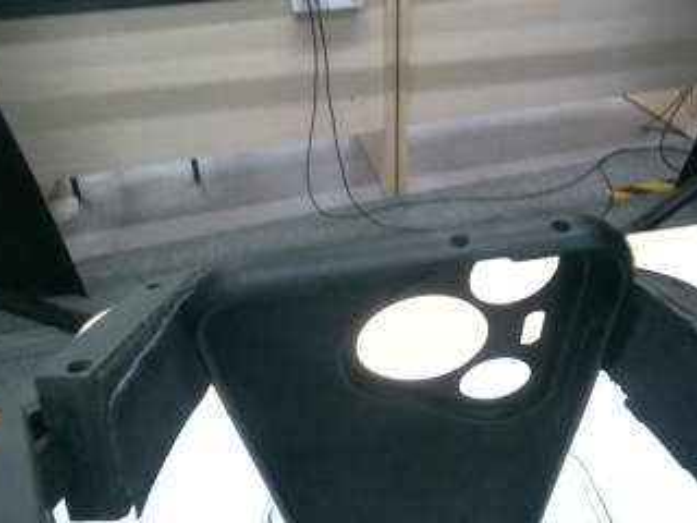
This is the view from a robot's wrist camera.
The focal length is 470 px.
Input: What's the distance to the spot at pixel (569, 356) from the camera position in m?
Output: 0.088
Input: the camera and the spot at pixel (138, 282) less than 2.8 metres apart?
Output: Yep
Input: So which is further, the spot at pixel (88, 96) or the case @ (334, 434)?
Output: spot at pixel (88, 96)
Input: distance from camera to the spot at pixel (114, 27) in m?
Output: 1.100
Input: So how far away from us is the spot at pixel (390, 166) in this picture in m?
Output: 1.521
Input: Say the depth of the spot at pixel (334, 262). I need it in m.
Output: 0.079
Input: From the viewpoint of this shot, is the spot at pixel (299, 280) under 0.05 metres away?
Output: Nope
